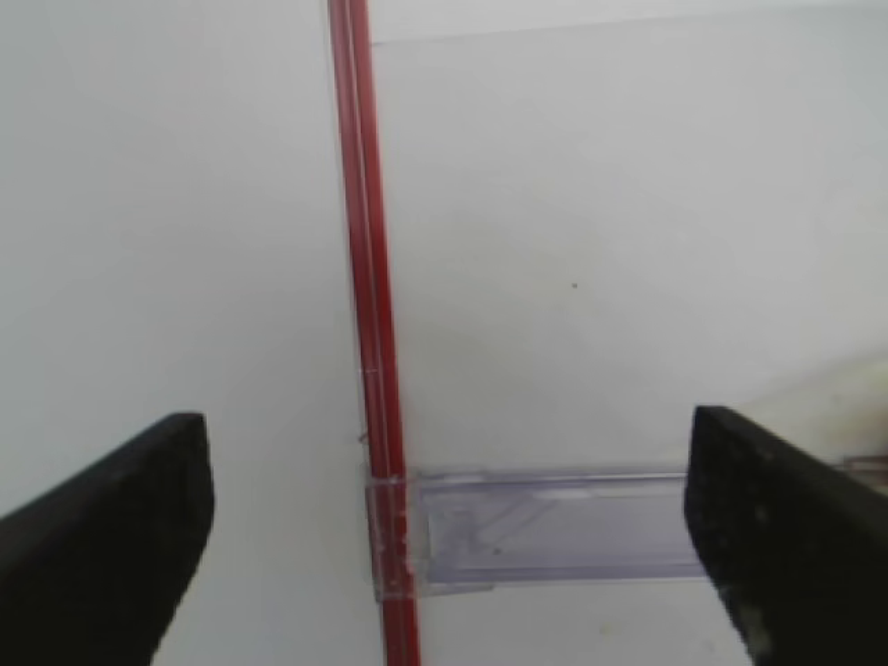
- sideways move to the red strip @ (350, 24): Left 2.6 centimeters.
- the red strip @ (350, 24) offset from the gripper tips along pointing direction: 9.6 centimeters.
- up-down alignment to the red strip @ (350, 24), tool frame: Up 7.2 centimeters.
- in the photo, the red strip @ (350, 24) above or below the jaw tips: Above.
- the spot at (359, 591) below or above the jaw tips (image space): Below.
